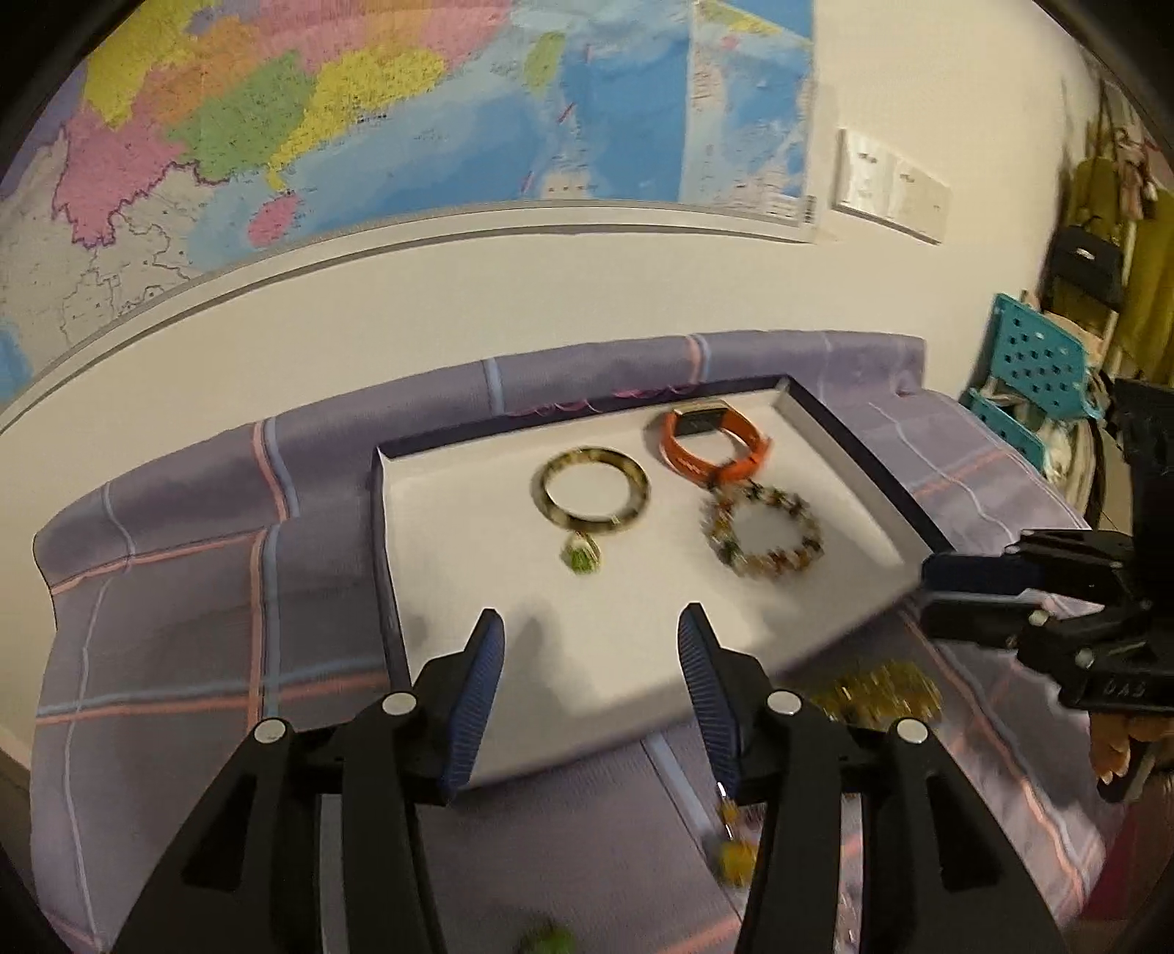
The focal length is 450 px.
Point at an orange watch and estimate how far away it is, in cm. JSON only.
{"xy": [715, 415], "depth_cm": 29.2}
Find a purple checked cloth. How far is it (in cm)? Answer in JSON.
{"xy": [210, 581], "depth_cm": 19.9}
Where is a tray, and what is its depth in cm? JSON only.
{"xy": [593, 671], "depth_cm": 18.5}
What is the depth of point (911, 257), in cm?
38.6
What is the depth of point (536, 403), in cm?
31.5
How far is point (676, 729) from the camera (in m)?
0.170
